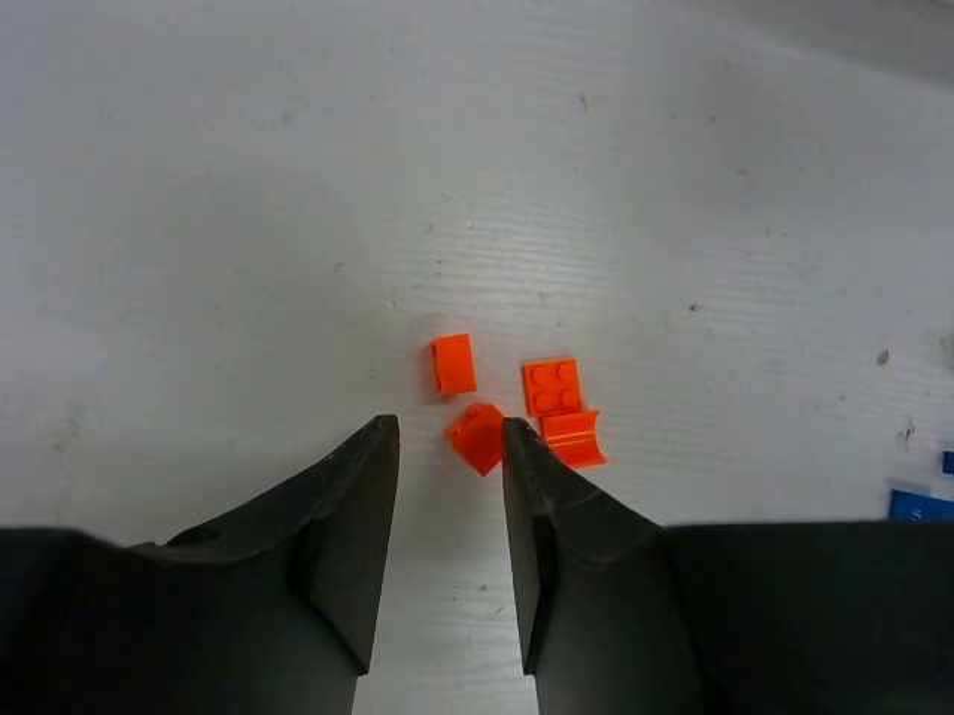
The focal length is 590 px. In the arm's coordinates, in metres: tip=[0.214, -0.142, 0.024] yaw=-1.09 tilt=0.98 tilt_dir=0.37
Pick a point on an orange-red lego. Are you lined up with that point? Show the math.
Orange-red lego: pixel (452, 353)
Spot straight below the gripper: (450, 427)
Error right in the image ≈ -0.001 m
Error up in the image ≈ 0.021 m
Image right, in the arm's axes = (cos(yaw), sin(yaw)) = (cos(-1.09), sin(-1.09)) = (0.462, -0.887)
Image up, in the arm's axes = (-sin(yaw), cos(yaw)) = (0.887, 0.462)
Move = error right × image right + error up × image up = -0.001 × (0.462, -0.887) + 0.021 × (0.887, 0.462) = (0.018, 0.011) m
New position = tip + move = (0.214, -0.142) + (0.018, 0.011) = (0.232, -0.131) m
Length of the move = √(0.018² + 0.011²) = 0.021 m
Lined up (within 0.02 m)? 0.021 ≥ 0.02, so no
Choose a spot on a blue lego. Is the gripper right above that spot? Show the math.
Blue lego: pixel (910, 507)
Spot straight below the gripper: (450, 427)
Error right in the image ≈ 0.152 m
Error up in the image ≈ -0.027 m
Image right, in the arm's axes = (cos(yaw), sin(yaw)) = (cos(-1.09), sin(-1.09)) = (0.462, -0.887)
Image up, in the arm's axes = (-sin(yaw), cos(yaw)) = (0.887, 0.462)
Move = error right × image right + error up × image up = 0.152 × (0.462, -0.887) + (-0.027) × (0.887, 0.462) = (0.046, -0.147) m
New position = tip + move = (0.214, -0.142) + (0.046, -0.147) = (0.260, -0.289) m
Length of the move = √(0.046² + (-0.147)²) = 0.154 m
Lined up (within 0.02 m)? 0.154 ≥ 0.02, so no
